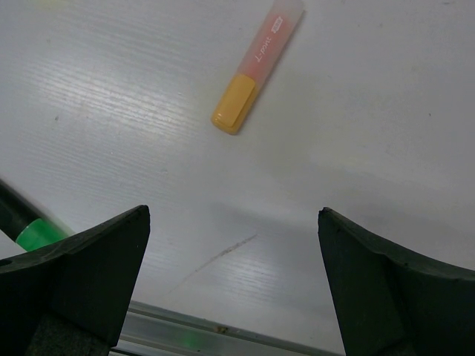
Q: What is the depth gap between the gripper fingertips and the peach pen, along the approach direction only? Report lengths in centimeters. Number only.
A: 13.9
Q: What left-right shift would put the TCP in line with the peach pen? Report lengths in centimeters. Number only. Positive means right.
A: +2.1
